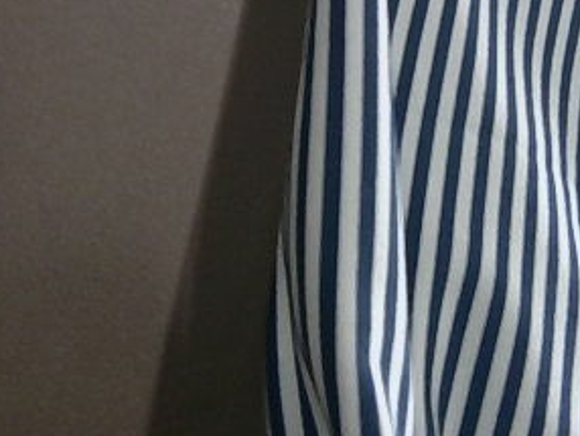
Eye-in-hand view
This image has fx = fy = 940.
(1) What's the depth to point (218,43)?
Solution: 17.2 centimeters.
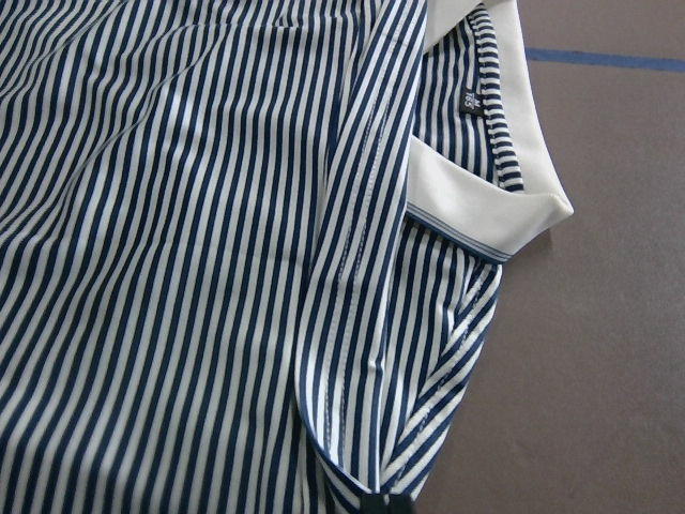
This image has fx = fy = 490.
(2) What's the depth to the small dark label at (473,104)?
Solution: 25.9 centimeters.
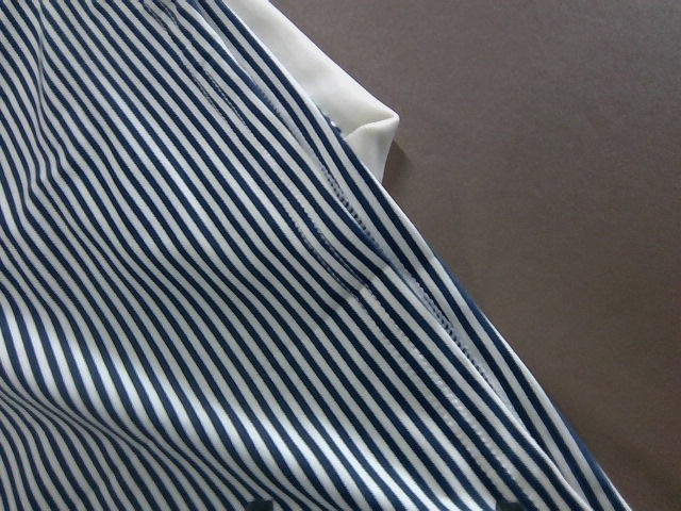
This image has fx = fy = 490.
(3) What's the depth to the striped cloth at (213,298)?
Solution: 20.4 centimeters.
